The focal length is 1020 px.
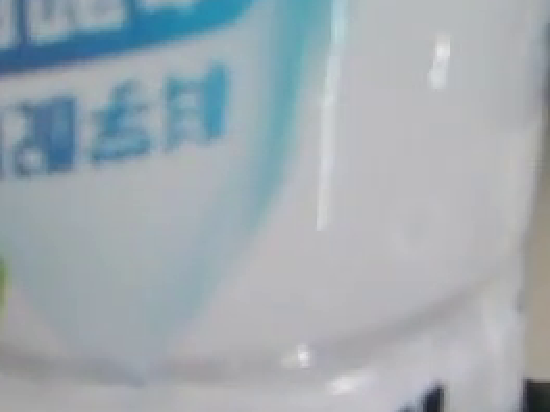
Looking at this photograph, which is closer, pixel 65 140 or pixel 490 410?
pixel 65 140

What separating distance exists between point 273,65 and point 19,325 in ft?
0.079

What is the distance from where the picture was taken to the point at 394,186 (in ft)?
0.208

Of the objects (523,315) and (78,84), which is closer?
(78,84)

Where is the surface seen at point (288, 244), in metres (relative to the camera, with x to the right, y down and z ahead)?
(0.001, 0.002, 0.062)

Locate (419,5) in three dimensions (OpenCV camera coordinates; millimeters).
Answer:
(8, -11, 58)

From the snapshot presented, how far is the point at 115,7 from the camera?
5.4cm

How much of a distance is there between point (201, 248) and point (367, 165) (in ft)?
0.036

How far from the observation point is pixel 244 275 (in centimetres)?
6.2

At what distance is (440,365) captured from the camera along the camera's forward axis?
7.2cm

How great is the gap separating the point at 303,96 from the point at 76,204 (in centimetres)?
1.5

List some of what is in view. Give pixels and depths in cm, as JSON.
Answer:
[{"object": "white-labelled bottle", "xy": [184, 244], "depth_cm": 6.1}]

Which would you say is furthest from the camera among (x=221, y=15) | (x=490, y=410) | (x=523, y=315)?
(x=523, y=315)

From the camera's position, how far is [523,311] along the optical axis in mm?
139

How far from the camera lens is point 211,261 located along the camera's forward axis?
61 millimetres

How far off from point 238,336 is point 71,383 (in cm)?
1.2

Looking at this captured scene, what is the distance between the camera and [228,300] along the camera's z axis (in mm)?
63

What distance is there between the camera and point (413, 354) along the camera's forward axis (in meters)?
0.070
